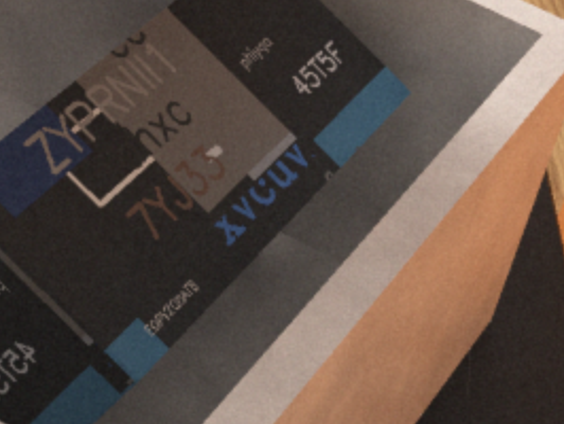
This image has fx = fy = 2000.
The depth of the box at (126, 202) is 52.4 cm.
The range from the camera to the surface at (486, 15) is 60.5 cm.
From the viewpoint of this photo, the surface at (102, 196) is 52.1 cm away.
The surface at (198, 401) appears at a camera distance of 61.7 cm.
From the camera's viewpoint, the closer of the surface at (34, 49) and the surface at (109, 249) is the surface at (109, 249).
The surface at (43, 32) sits 69.4 cm from the camera.
